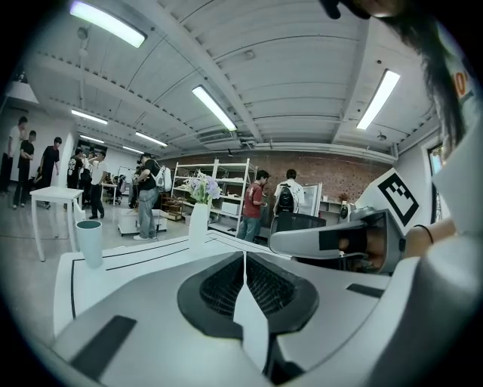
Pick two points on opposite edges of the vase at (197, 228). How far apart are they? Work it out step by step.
True size ≈ 15.8 cm
Opposite edges: (196, 245), (200, 203)
Apparent size = sqrt((200 - 196)^2 + (245 - 203)^2) = 42 px
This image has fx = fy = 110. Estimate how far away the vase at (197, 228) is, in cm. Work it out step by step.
Depth = focal length * true size / apparent size = 110 * 15.8 / 42 = 41.4 cm
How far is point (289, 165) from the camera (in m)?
2.858
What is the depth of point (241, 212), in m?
2.615
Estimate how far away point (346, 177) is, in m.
2.234
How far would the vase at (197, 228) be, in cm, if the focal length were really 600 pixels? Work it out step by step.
Depth = focal length * true size / apparent size = 600 * 15.8 / 42 = 225.7 cm
